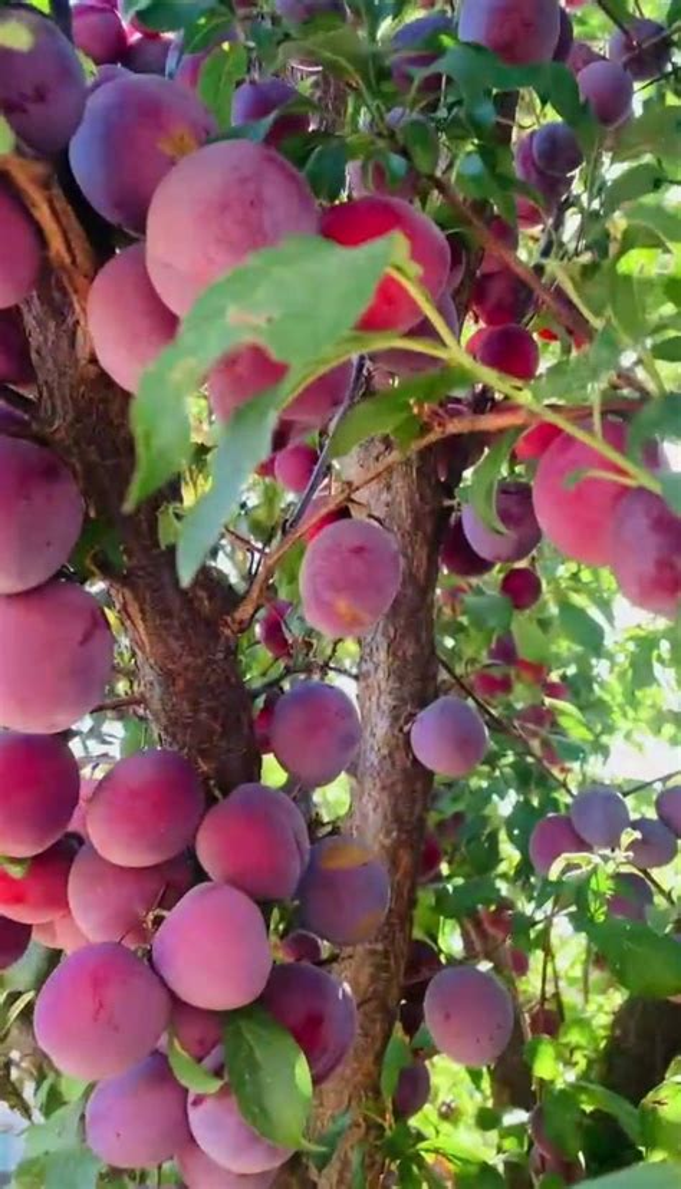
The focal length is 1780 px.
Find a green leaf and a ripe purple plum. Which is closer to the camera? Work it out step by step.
Green leaf: pixel (257, 322), depth ≈ 37.5 cm
Ripe purple plum: pixel (221, 217), depth ≈ 47.7 cm
Comparison: 37.5 < 47.7
Closer: green leaf
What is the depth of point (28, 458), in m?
0.579
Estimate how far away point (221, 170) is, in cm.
48.8
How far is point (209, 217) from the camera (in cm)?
47.7
